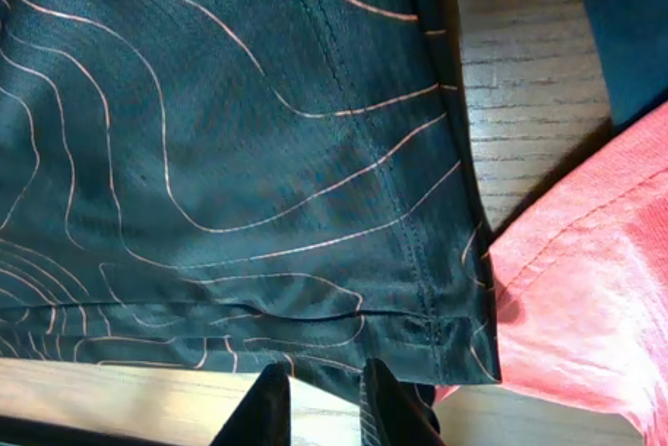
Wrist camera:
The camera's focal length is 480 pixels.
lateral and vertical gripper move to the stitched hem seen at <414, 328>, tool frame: 0.030 m right and 0.024 m down.
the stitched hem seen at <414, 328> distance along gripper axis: 0.056 m.
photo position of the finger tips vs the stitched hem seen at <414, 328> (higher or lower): Lower.
